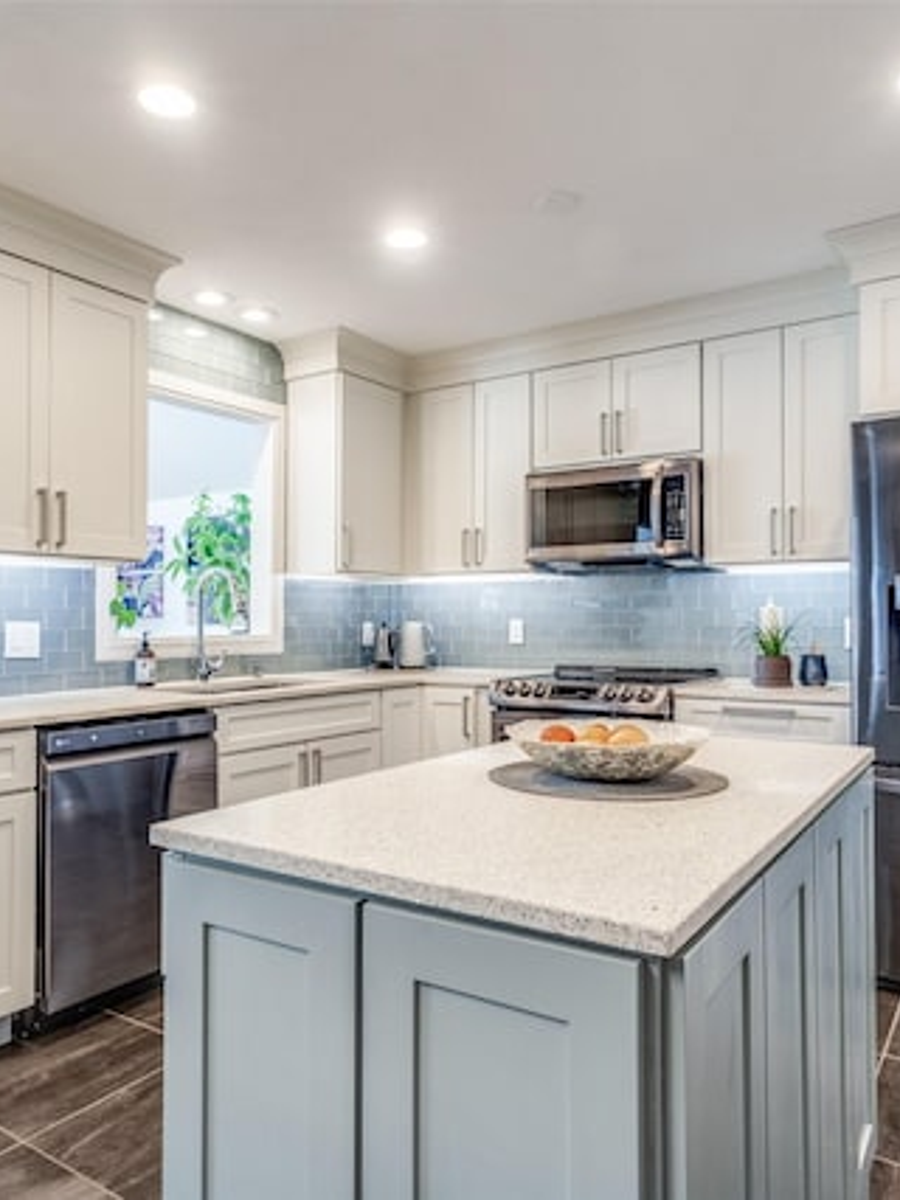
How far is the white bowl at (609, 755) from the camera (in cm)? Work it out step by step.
Edge pixels: (509, 737), (707, 737)
Physical size ~ 33.4 cm
Size in pixels = 707 - 509 = 198 px
Focal length ~ 880 px
Depth = focal length * physical size / size in pixels = 880 * 33.4 / 198 = 148.4 cm
